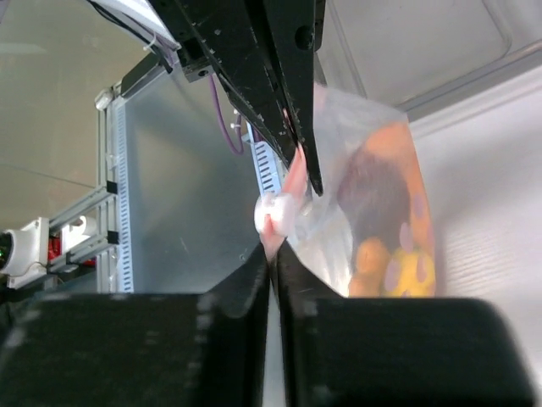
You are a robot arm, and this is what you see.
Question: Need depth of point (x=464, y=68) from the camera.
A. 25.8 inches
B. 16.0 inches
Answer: B

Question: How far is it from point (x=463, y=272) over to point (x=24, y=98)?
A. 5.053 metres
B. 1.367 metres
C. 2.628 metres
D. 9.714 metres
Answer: B

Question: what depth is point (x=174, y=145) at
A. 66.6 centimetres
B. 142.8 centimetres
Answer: A

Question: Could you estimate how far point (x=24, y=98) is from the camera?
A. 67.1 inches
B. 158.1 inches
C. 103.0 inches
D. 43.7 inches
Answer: D

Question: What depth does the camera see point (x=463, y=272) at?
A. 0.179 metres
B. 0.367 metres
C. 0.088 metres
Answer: B

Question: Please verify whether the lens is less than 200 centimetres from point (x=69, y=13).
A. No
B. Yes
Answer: B

